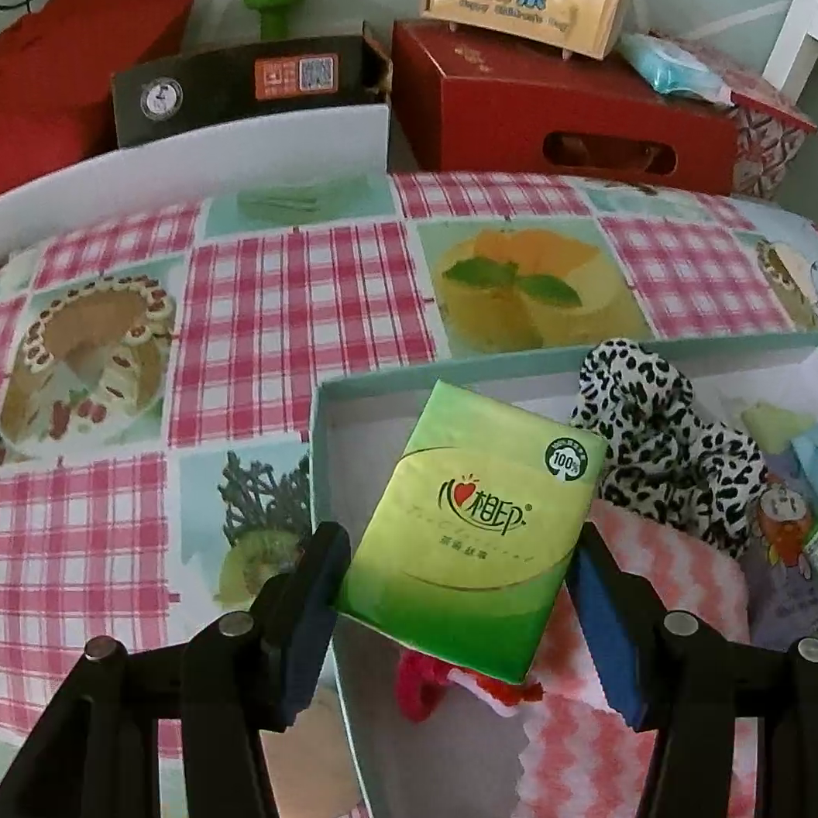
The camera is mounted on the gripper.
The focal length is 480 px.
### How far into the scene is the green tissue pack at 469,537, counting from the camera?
Its depth is about 10.2cm.

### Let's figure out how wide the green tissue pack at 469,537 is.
Approximately 4.5cm.

